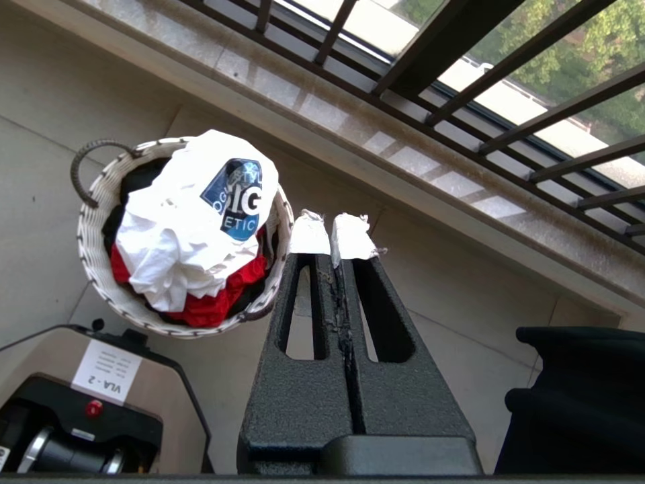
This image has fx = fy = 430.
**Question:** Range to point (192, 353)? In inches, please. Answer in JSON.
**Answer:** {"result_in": 44.4}

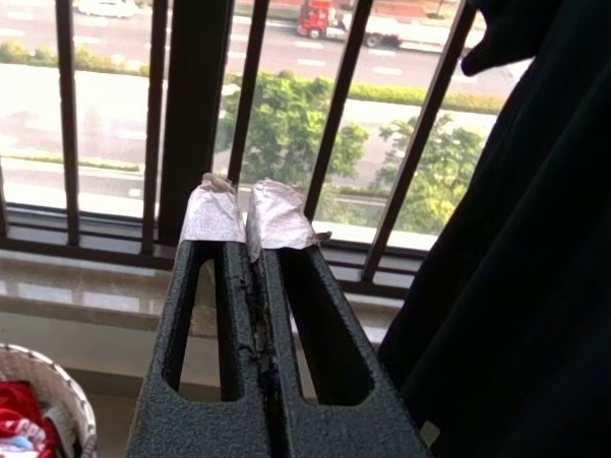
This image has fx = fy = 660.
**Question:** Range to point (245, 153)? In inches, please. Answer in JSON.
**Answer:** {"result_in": 40.2}

